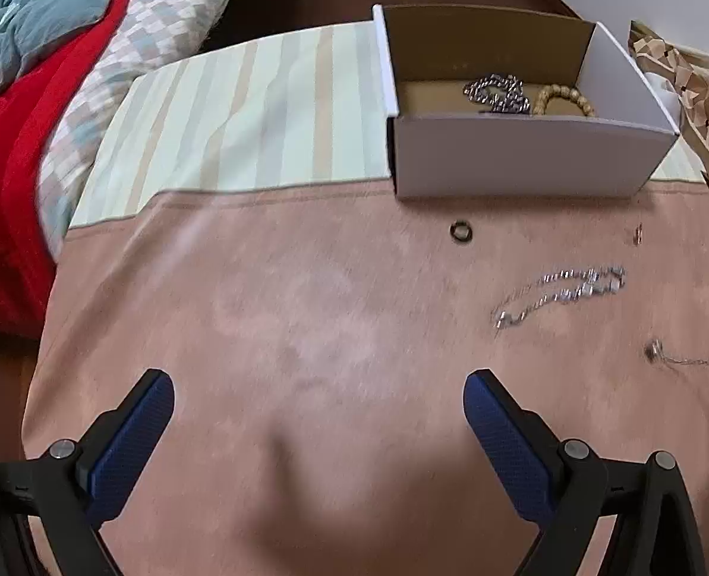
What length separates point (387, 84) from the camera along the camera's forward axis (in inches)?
6.40

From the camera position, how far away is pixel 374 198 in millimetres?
221

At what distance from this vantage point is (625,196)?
0.200 meters

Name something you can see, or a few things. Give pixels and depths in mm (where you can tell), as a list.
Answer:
- silver bracelet (561,292)
- white cardboard box (522,161): 177 mm
- small earring (638,235)
- dark ring (461,232)
- beaded bracelet (566,94)
- silver chain (495,93)

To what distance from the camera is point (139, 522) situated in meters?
0.161

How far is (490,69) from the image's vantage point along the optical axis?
0.779 feet

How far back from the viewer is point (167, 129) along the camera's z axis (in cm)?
27.1

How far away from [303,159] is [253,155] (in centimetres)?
3.8

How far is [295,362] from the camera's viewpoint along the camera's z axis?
7.51 inches

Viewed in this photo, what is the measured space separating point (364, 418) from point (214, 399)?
3.28 inches

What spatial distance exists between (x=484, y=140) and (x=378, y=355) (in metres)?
0.122

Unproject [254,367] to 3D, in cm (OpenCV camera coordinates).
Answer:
(-5.4, 4.4, 19.2)

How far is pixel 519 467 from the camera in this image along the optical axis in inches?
3.03

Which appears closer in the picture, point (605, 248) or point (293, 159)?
point (605, 248)

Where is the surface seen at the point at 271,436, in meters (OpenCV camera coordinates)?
(-0.042, 0.079, 0.178)

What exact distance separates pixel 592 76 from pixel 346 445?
1.041 feet

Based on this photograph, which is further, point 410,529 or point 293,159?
point 293,159

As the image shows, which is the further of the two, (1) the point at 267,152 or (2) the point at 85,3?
(2) the point at 85,3
